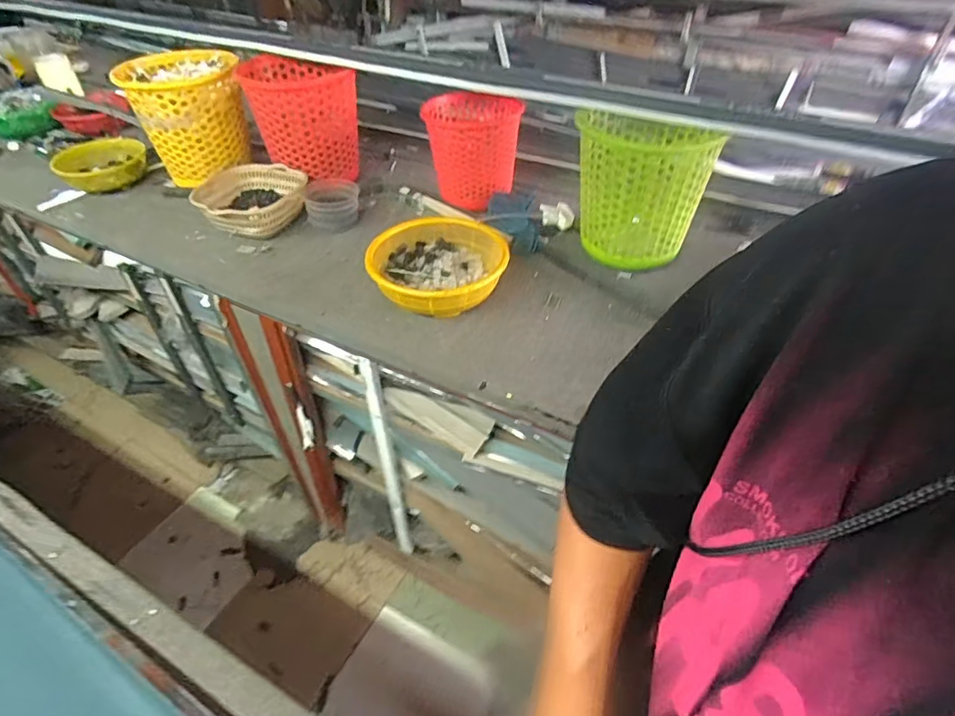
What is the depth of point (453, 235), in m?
0.886
